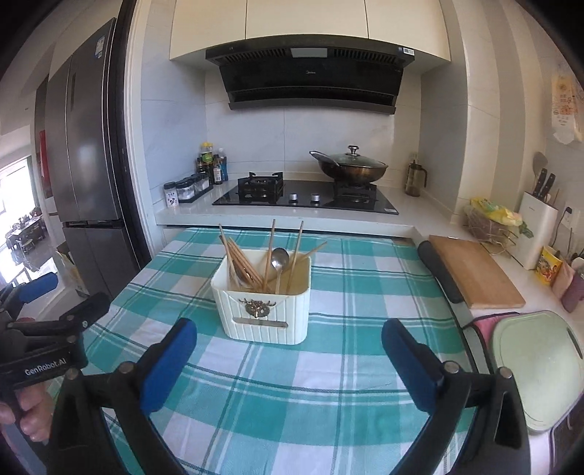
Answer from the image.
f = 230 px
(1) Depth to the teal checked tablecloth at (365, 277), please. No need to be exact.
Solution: Maybe 0.56 m.
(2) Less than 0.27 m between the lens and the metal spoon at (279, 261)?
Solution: No
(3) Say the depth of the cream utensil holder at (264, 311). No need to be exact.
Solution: About 0.34 m from the camera.
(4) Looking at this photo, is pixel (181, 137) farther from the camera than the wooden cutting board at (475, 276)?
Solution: Yes
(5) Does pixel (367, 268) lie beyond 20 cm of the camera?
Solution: Yes
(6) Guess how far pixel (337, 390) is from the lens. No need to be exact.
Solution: Estimated at 0.30 m.
